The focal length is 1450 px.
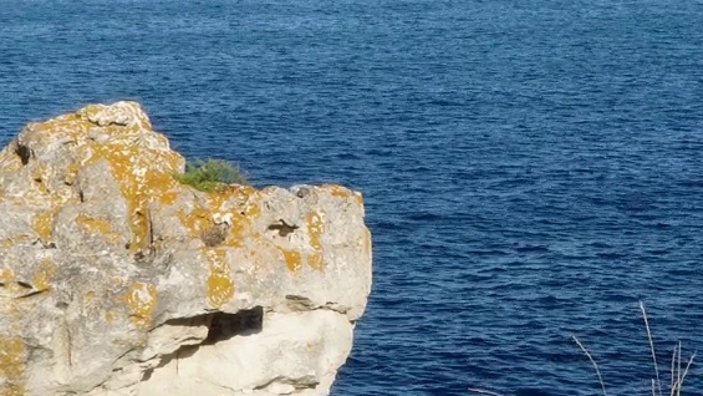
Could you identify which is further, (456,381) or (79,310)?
(456,381)

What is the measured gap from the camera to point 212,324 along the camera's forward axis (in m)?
25.4

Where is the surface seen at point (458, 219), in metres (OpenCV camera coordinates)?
(4.51, 0.93, 61.30)

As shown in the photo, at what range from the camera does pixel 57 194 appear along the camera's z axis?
955 inches

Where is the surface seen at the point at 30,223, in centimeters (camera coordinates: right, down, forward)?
(-521, 41, 2343)

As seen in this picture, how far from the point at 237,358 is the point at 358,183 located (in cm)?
4170

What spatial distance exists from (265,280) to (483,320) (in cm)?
2639

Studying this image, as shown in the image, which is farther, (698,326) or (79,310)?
(698,326)

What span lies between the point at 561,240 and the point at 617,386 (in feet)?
48.0

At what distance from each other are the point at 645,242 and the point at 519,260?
559 centimetres

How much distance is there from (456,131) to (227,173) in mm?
54551

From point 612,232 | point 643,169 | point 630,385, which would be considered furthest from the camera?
point 643,169

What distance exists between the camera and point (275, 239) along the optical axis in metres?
24.9

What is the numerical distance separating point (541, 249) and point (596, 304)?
6722 mm

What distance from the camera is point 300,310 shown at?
84.0 feet

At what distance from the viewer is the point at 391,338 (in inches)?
1920

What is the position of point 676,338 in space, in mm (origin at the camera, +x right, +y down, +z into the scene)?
(10314, 4452, 46124)

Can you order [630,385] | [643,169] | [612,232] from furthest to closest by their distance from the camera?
1. [643,169]
2. [612,232]
3. [630,385]

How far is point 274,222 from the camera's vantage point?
977 inches

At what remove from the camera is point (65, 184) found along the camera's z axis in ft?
79.7

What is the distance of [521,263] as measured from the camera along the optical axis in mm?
55753

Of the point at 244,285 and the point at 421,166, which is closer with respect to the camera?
the point at 244,285

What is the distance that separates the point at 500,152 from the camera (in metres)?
74.7
